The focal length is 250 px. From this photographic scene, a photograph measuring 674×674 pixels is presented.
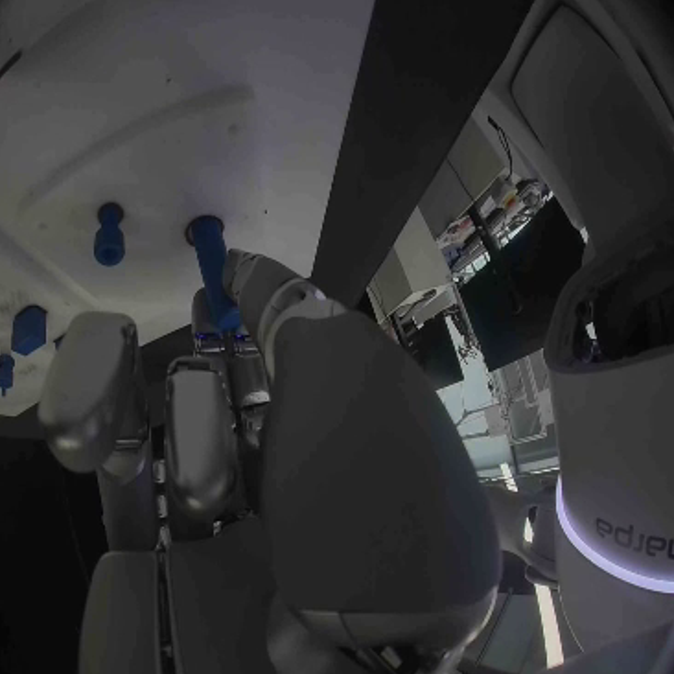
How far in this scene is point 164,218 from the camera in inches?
3.89

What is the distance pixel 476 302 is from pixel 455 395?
2.894 m

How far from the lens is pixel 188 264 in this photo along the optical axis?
13.7 cm

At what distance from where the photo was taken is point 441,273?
5.495 ft

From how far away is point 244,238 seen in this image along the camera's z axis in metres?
0.148

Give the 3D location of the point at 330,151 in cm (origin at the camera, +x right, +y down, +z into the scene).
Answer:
(-0.1, -8.5, 12.9)

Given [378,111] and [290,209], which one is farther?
[290,209]

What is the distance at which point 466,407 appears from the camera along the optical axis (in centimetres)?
345.5

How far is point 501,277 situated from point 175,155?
1161 mm

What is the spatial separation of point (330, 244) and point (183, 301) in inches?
5.14

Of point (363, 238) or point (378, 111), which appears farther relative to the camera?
point (363, 238)

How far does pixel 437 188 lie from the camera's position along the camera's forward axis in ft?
3.108

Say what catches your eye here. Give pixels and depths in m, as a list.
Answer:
- blue peg [210,269]: 0.123 m

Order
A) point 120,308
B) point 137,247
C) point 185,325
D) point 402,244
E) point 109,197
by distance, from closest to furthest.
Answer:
point 109,197 < point 137,247 < point 120,308 < point 185,325 < point 402,244

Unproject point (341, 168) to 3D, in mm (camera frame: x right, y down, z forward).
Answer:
(5, -85, 145)

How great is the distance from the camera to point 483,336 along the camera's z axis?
1.085 metres

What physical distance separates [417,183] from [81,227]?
23.0cm

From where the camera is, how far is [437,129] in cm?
14.9
